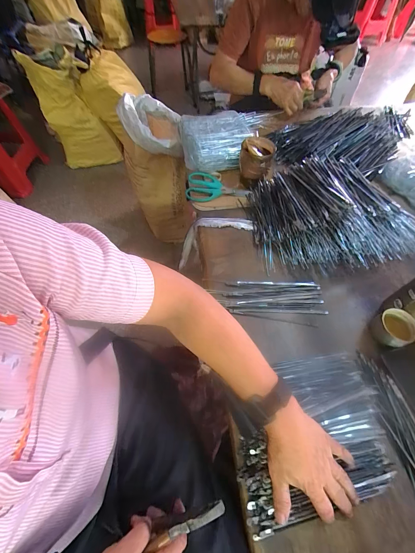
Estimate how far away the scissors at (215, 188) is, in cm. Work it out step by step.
Opposite edges: (185, 191), (248, 191)
Real size parallel to the image plane ≈ 17.1 cm
Size in the image = 248 - 185 = 63 px
Focal length ≈ 250 px
Distance = focal length × real size / size in the image = 250 × 17.1 / 63 = 67.9 cm
